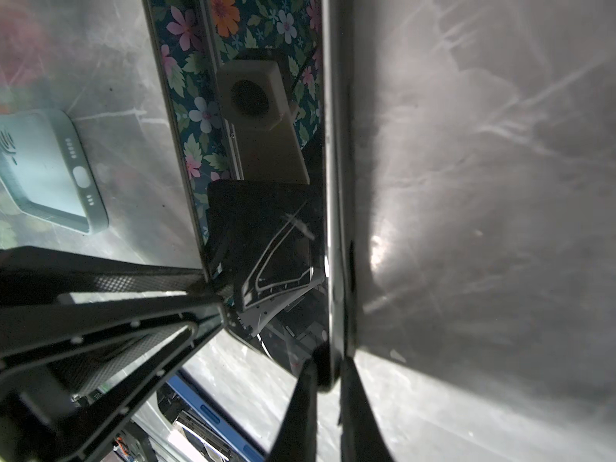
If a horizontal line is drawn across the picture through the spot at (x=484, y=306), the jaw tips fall below it.
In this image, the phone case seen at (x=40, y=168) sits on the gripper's left.
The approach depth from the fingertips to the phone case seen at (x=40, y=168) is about 13 cm.
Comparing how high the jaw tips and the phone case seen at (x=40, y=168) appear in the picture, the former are lower.
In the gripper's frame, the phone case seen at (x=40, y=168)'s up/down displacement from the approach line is 4 cm up.
